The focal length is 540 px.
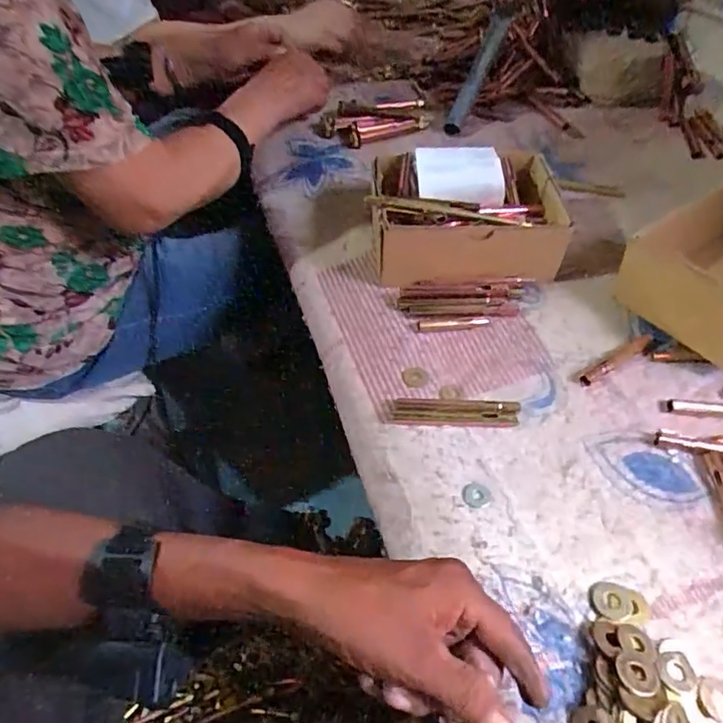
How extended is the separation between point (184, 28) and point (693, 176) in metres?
0.706

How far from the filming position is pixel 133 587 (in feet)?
1.003

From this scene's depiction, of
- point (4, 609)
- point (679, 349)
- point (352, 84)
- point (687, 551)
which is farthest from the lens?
point (352, 84)

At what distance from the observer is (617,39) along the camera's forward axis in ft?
2.535

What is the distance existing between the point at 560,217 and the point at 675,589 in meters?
0.339

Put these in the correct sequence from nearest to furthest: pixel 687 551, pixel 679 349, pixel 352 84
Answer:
pixel 687 551 → pixel 679 349 → pixel 352 84

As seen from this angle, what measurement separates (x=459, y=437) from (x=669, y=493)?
0.163m

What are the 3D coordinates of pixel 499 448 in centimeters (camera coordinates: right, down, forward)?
(11.3, 7.2, 44.9)

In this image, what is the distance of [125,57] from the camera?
688 mm

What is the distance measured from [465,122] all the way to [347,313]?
35.3 centimetres

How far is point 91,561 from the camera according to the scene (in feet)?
1.009

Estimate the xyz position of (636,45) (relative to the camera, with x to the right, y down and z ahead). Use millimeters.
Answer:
(385, -443, 763)

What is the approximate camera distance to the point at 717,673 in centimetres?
34.2

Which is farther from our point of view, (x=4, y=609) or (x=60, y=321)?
(x=60, y=321)

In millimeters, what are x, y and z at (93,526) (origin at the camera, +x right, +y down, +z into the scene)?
(-157, 96, 318)

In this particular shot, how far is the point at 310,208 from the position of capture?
0.668 meters

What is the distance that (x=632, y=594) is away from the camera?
37.3cm

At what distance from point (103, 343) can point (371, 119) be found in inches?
17.11

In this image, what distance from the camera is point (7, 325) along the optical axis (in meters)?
0.563

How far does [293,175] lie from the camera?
26.72 inches

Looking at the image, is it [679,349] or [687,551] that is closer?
[687,551]

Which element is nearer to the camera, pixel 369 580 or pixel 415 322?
pixel 369 580

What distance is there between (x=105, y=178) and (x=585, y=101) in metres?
0.623
